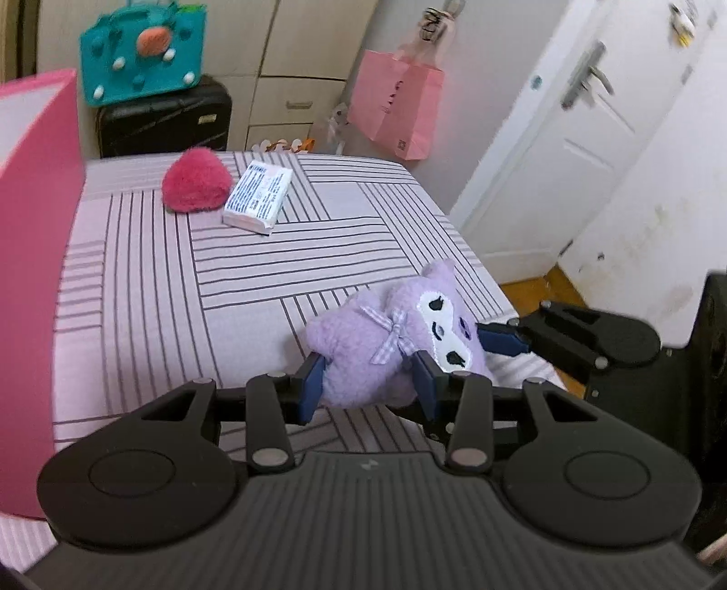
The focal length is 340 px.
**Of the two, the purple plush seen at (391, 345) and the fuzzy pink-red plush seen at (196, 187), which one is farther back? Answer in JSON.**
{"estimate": "fuzzy pink-red plush"}

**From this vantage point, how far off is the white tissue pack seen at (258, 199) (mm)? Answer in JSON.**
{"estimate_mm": 256}

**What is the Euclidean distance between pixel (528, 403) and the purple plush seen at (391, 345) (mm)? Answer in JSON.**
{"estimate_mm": 82}

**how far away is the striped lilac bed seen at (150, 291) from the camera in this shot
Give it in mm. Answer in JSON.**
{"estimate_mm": 193}

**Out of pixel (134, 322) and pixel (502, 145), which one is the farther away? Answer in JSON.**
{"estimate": "pixel (502, 145)"}

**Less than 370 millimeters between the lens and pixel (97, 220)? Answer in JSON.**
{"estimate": true}

